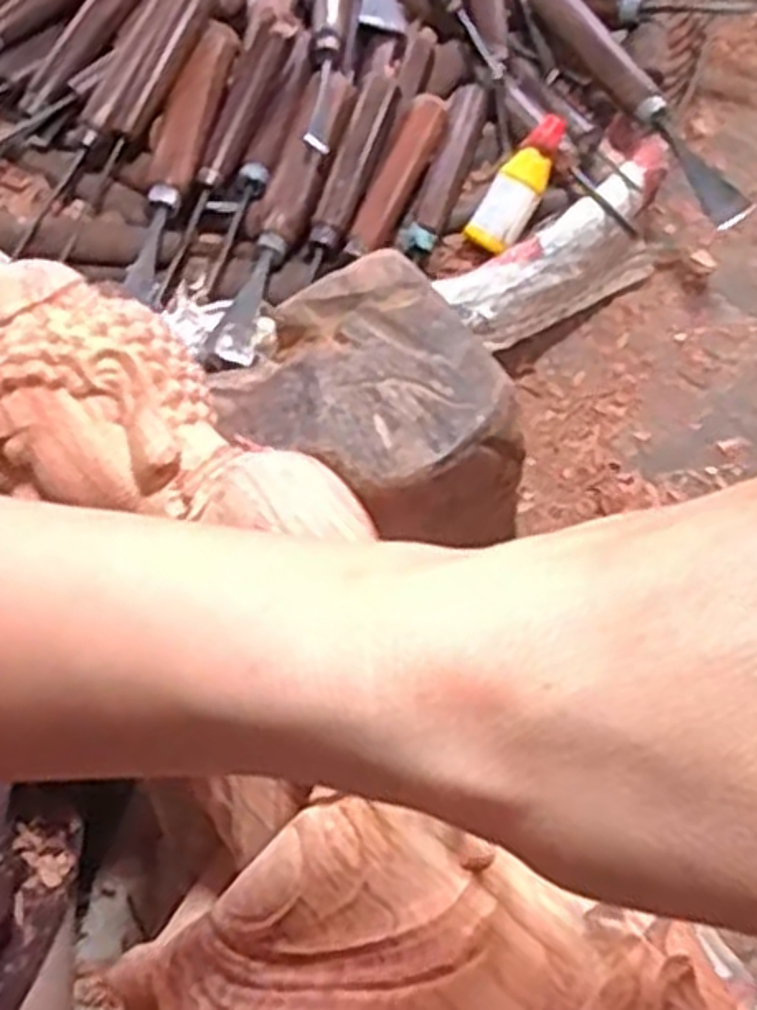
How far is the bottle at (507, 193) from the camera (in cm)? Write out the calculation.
Edges: (559, 118), (481, 251)
True size ≈ 7.7 cm
Apparent size = √((559 - 481)² + (251 - 118)²) = 154 px
Focal length ≈ 1060 px
Distance from the camera = focal length · true size / apparent size = 1060 · 7.7 / 154 = 53.0 cm
